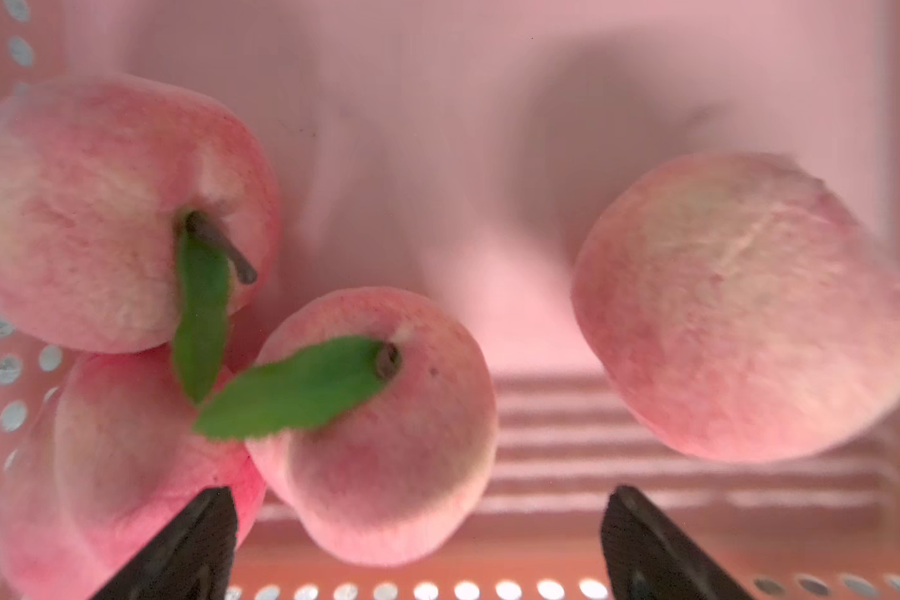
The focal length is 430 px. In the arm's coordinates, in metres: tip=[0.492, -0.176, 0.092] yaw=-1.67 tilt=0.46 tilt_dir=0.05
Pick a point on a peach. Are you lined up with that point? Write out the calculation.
Peach: at (761, 331)
Spot straight below the gripper: (418, 478)
Error right in the picture ~ 0.079 m
Error up in the picture ~ 0.035 m
Picture right, in the arm's axes = (cos(yaw), sin(yaw)) = (cos(-1.67), sin(-1.67)) = (-0.099, -0.995)
Picture up, in the arm's axes = (-sin(yaw), cos(yaw)) = (0.995, -0.099)
Move = error right * picture right + error up * picture up = 0.079 * (-0.099, -0.995) + 0.035 * (0.995, -0.099) = (0.027, -0.082) m
New position = tip + move = (0.492, -0.176) + (0.027, -0.082) = (0.519, -0.258) m
Length of the move = sqrt(0.027**2 + (-0.082)**2) = 0.086 m
Lined up (within 0.02 m)? 0.086 >= 0.02, so no
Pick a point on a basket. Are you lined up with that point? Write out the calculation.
Basket: at (470, 42)
Spot straight below the gripper: (418, 478)
Error right in the picture ~ 0.016 m
Error up in the picture ~ 0.129 m
Picture right, in the arm's axes = (cos(yaw), sin(yaw)) = (cos(-1.67), sin(-1.67)) = (-0.099, -0.995)
Picture up, in the arm's axes = (-sin(yaw), cos(yaw)) = (0.995, -0.099)
Move = error right * picture right + error up * picture up = 0.016 * (-0.099, -0.995) + 0.129 * (0.995, -0.099) = (0.127, -0.029) m
New position = tip + move = (0.492, -0.176) + (0.127, -0.029) = (0.619, -0.205) m
Length of the move = sqrt(0.127**2 + (-0.029)**2) = 0.130 m
Lined up (within 0.02 m)? 0.130 >= 0.02, so no
